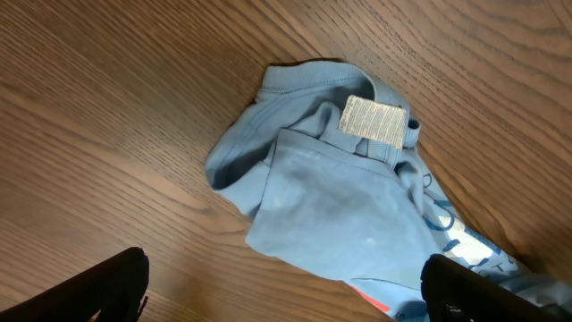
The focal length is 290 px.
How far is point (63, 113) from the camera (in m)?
0.214
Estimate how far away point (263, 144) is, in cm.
22.4
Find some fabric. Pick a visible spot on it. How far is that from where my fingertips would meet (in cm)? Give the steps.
Where the fingertips would meet: pixel (284, 264), depth ≈ 9.5 cm
Fabric: pixel (340, 195), depth ≈ 22.1 cm
Forward = object depth − fingertip depth = 22.1 − 9.5 = 12.6 cm
Right of the fingertips ≈ 4.2 cm
Down from the fingertips ≈ -0.8 cm
Straight-line distance = √(forward² + right² + down²) = √(12.6² + 4.2² + (-0.8)²) = 13.3 cm
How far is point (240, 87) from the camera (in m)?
0.214
